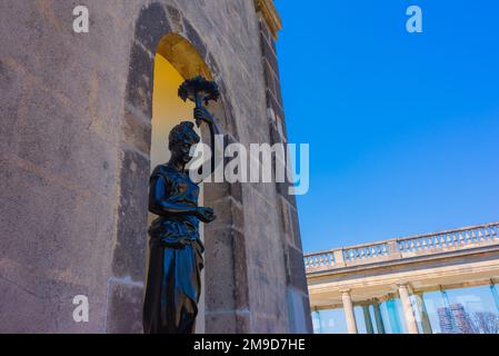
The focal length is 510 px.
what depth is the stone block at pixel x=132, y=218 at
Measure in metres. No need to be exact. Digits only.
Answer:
3.18
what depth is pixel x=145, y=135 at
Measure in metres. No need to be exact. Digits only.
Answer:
3.44
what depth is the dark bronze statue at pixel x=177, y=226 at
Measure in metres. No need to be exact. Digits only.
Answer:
3.20
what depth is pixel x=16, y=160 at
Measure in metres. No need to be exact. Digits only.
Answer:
2.56
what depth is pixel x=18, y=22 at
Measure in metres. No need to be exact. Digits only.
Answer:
2.73
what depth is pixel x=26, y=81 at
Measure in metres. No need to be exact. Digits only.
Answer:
2.70
